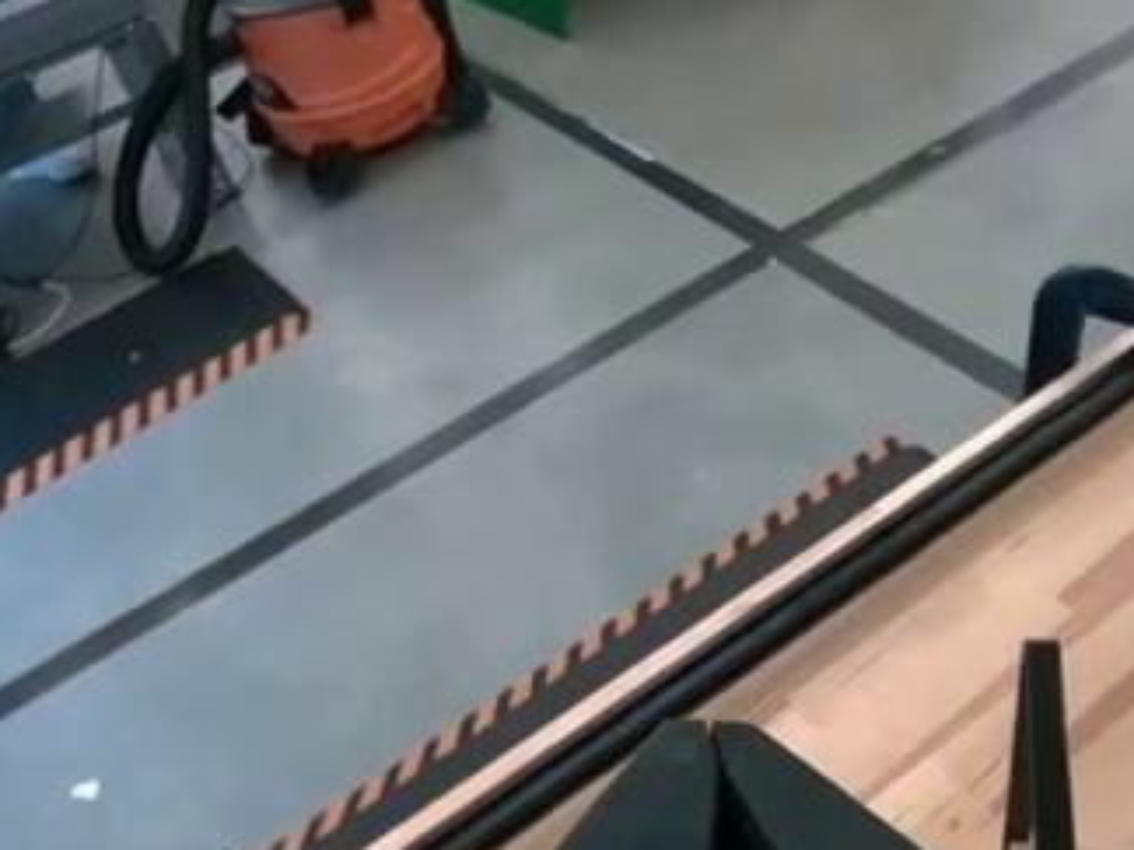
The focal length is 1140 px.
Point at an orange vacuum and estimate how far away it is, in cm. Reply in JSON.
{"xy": [334, 1], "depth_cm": 260.7}
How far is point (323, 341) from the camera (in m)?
2.444
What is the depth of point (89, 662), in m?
1.929
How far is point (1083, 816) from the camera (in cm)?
51.2
